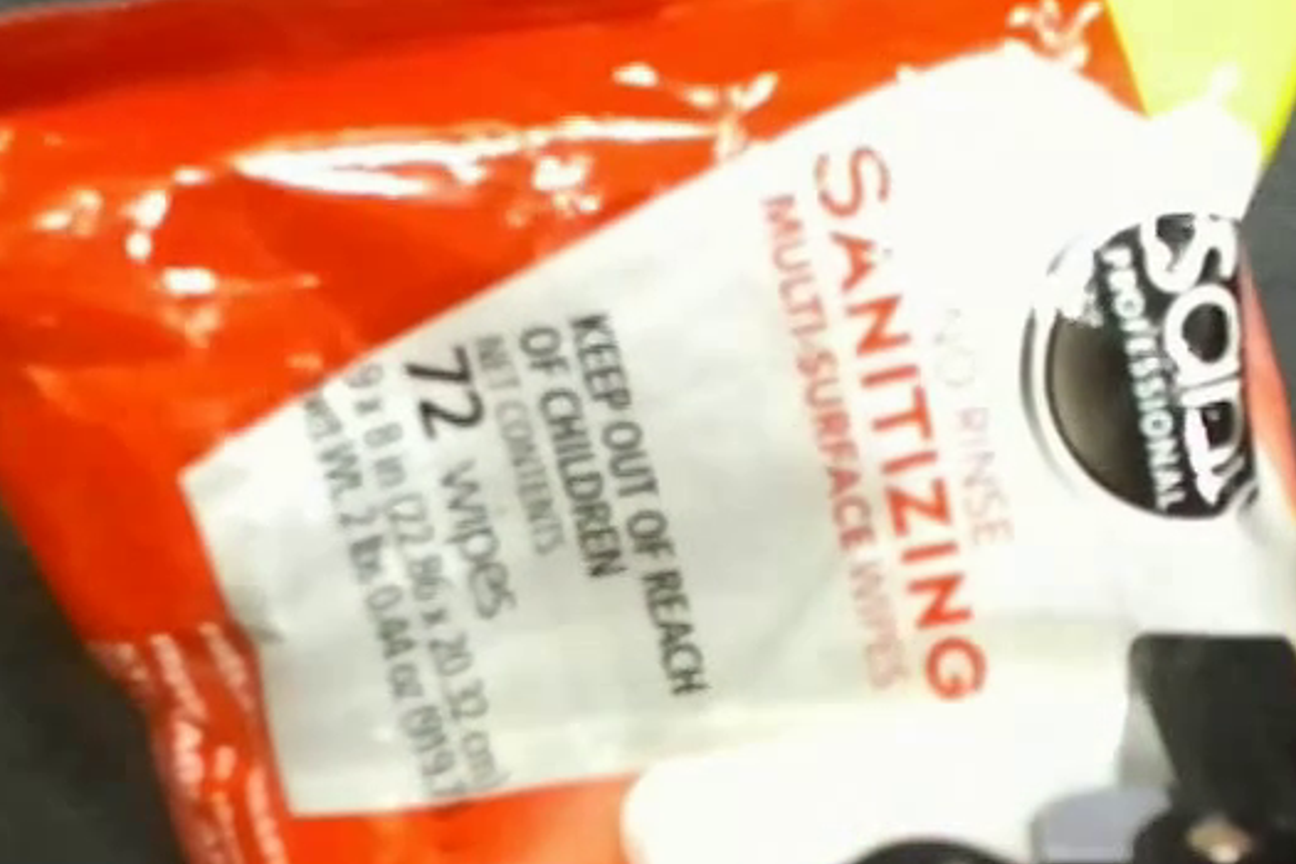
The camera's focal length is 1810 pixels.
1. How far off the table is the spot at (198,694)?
Its height is 0.036 meters.
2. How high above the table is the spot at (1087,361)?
Its height is 0.057 meters.
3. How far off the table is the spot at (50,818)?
Its height is 0.000 meters.
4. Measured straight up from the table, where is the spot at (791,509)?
It's 0.048 meters up.
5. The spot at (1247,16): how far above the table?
It's 0.051 meters up.
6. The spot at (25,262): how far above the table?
Its height is 0.035 meters.
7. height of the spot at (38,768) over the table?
It's 0.000 meters up.
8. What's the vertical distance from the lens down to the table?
It's 0.217 meters up.
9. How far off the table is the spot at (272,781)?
Its height is 0.042 meters.
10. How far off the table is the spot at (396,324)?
It's 0.042 meters up.
